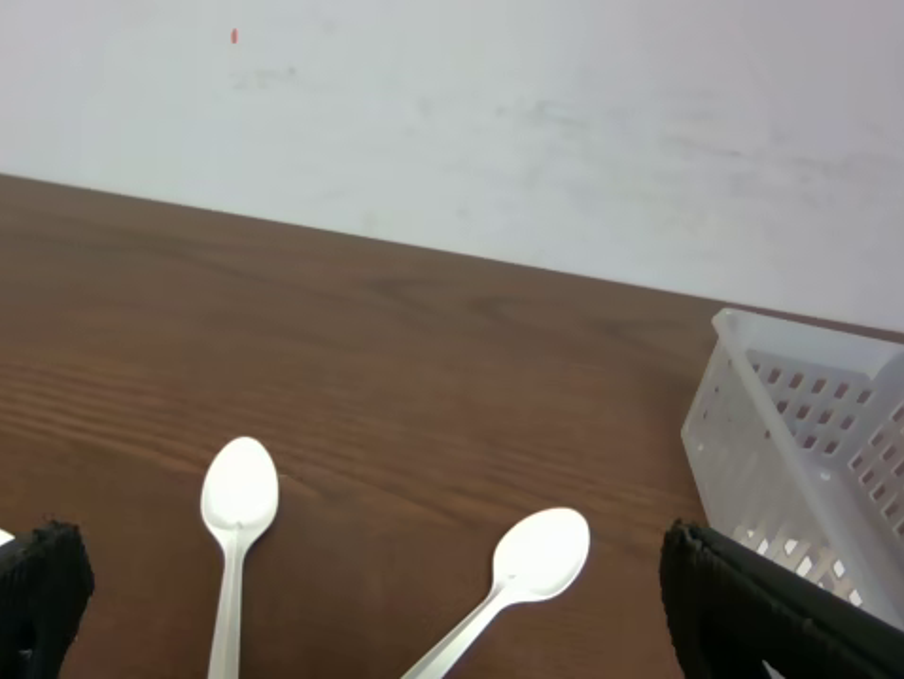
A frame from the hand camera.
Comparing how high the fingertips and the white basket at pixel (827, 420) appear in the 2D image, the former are lower.
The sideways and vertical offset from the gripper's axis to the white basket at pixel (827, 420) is 28.9 centimeters to the right and 14.2 centimeters down.
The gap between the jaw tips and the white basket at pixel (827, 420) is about 40.9 centimeters.
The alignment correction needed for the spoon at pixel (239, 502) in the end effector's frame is 6.3 centimeters to the left and 13.3 centimeters down.
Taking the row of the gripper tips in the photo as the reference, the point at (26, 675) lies below it.
